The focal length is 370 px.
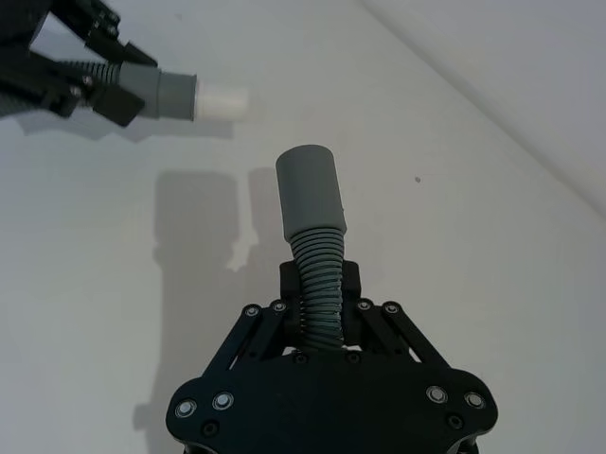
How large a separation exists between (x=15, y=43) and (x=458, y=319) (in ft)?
0.94

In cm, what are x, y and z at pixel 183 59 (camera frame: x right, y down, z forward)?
(-9.6, -13.2, 29.1)

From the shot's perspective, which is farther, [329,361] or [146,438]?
[146,438]

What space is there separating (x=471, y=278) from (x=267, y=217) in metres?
0.16

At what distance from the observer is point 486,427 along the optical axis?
93 millimetres

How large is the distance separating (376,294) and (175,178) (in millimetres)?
157

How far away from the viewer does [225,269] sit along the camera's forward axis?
23.3 centimetres

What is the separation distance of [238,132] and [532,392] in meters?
0.28

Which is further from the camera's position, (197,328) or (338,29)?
(338,29)

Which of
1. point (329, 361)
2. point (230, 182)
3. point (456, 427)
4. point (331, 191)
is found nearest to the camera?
point (456, 427)

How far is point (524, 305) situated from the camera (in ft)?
0.93

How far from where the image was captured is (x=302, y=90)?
312mm

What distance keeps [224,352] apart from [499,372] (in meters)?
0.21

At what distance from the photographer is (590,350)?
283 mm

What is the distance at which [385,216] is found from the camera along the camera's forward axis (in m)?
0.28

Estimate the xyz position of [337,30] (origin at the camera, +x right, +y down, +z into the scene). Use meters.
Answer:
(0.032, -0.192, 0.362)

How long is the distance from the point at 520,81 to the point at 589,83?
0.06 metres

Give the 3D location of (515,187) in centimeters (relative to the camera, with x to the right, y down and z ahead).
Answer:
(19.0, -3.5, 33.3)

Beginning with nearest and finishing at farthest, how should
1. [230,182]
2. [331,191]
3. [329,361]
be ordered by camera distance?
[329,361] → [331,191] → [230,182]

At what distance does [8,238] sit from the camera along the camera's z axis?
0.20m

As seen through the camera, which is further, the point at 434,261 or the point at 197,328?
the point at 434,261

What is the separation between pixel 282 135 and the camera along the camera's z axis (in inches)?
11.28

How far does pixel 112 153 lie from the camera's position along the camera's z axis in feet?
0.80
